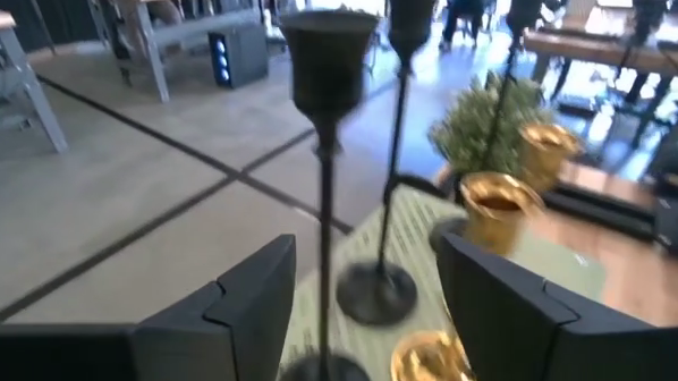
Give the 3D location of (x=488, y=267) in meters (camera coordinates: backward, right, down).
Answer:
(-0.080, 0.032, 0.017)

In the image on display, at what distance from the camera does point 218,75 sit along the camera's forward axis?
135.31 inches

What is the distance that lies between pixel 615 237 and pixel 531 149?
0.243 metres

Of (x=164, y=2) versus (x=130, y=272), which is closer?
(x=130, y=272)

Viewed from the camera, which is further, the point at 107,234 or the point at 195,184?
the point at 195,184

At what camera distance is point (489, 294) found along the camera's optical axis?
0.077 metres

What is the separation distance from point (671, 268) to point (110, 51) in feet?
17.735

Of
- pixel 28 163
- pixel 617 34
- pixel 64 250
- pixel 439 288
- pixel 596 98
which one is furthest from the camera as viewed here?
pixel 596 98

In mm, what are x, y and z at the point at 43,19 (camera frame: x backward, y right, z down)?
(-3858, -3155, -1823)

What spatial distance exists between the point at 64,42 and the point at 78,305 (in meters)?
3.923

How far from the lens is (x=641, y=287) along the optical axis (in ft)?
1.620

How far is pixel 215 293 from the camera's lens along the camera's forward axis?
7.0 centimetres

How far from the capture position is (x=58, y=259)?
5.510 ft

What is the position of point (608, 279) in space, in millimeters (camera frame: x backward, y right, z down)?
(-505, 371, 123)

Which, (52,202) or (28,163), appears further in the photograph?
(28,163)

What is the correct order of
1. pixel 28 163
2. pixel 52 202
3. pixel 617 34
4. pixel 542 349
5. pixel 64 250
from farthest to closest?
1. pixel 28 163
2. pixel 52 202
3. pixel 64 250
4. pixel 617 34
5. pixel 542 349

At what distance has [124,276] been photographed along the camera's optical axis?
1.599m

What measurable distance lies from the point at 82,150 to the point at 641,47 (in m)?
3.169

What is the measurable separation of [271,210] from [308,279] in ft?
5.546

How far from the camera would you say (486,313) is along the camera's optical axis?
0.078m

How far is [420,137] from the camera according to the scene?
8.316ft

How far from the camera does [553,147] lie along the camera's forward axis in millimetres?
464

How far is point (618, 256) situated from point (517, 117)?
26.8 centimetres
